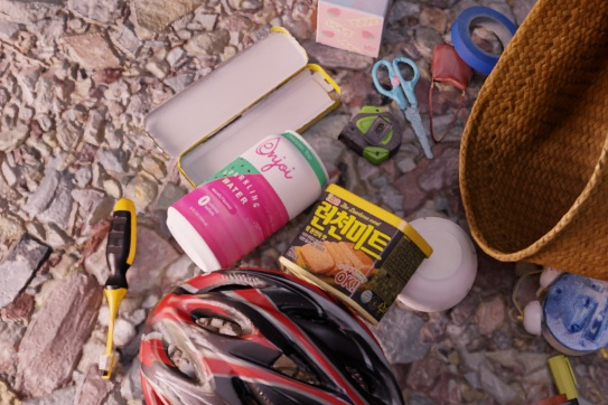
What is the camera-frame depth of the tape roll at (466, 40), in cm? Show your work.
Edge pixels: (499, 11), (467, 64)
Real size across the view ≈ 7.4 cm
Size in pixels = √((499 - 467)² + (64 - 11)²) = 62 px
Focal length ≈ 1030 px
Depth = focal length × real size / size in pixels = 1030 × 7.4 / 62 = 122.9 cm
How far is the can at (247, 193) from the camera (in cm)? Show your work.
Edge pixels: (182, 250), (315, 152)
Real size across the view ≈ 17.8 cm
Size in pixels = √((315 - 182)² + (250 - 152)²) = 165 px
Depth = focal length × real size / size in pixels = 1030 × 17.8 / 165 = 111.1 cm
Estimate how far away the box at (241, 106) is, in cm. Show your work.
Edge pixels: (177, 167), (322, 68)
Real size across the view ≈ 20.2 cm
Size in pixels = √((322 - 177)² + (167 - 68)²) = 176 px
Depth = focal length × real size / size in pixels = 1030 × 20.2 / 176 = 118.2 cm
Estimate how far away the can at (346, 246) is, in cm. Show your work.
Edge pixels: (308, 221), (406, 286)
Real size across the view ≈ 12.4 cm
Size in pixels = √((406 - 308)² + (286 - 221)²) = 118 px
Depth = focal length × real size / size in pixels = 1030 × 12.4 / 118 = 108.2 cm
